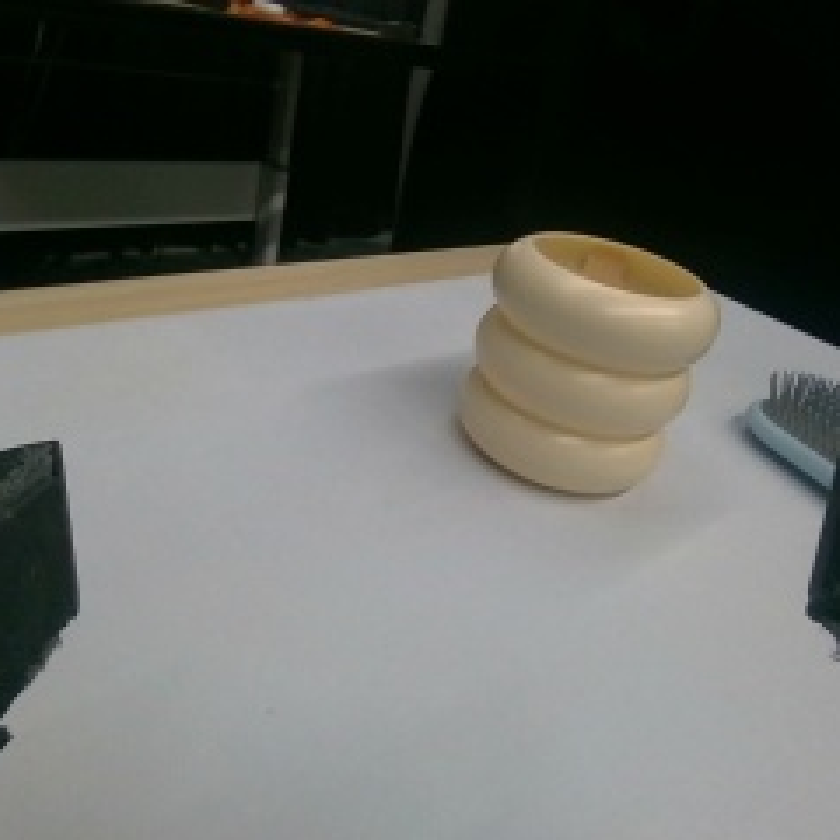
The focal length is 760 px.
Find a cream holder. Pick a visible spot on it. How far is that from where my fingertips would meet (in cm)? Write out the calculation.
Where the fingertips would meet: pixel (439, 470), depth ≈ 11.4 cm
Cream holder: pixel (600, 327), depth ≈ 31.2 cm
Forward = object depth - fingertip depth = 31.2 - 11.4 = 19.8 cm
Right of the fingertips ≈ 8.3 cm
Down from the fingertips ≈ -4.6 cm
Straight-line distance = sqrt(forward^2 + right^2 + down^2) = sqrt(19.8^2 + 8.3^2 + (-4.6)^2) = 22.0 cm
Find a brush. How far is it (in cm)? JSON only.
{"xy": [813, 418], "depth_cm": 43.8}
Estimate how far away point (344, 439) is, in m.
0.363
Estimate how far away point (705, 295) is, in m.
0.332
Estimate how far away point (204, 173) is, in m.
1.794
